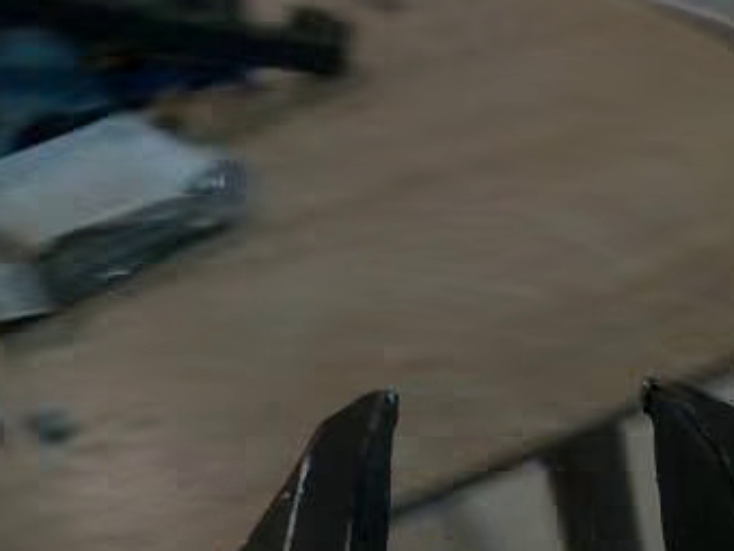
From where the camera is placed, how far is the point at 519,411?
0.244 metres

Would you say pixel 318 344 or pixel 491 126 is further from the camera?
pixel 491 126

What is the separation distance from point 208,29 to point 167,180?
0.113 metres

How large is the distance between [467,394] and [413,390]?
0.016 m

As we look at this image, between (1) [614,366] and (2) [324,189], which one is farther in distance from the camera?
(2) [324,189]

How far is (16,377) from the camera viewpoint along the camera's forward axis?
28.1cm

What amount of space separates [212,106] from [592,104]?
17.9cm

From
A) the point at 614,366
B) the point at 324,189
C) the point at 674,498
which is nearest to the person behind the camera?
the point at 674,498

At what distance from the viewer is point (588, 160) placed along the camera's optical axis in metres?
0.358

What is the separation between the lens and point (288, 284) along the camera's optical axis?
1.002ft

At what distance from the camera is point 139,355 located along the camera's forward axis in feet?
0.926

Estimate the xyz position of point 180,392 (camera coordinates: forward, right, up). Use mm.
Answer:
(267, -55, -35)

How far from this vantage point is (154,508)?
0.759 ft

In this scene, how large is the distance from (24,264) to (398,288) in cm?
12.5

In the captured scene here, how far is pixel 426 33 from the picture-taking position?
48.7 cm

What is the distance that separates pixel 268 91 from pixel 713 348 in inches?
10.23

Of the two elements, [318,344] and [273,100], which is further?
[273,100]

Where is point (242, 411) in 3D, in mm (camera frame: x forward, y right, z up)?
(256, -35, -39)

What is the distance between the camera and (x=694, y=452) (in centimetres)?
8.8

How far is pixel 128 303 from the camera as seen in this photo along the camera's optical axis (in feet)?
1.005

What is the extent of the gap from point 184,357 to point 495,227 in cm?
12.0

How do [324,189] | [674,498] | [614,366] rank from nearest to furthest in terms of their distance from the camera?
[674,498], [614,366], [324,189]

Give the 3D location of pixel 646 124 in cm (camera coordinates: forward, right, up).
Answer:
(37.9, 12.3, 6.7)
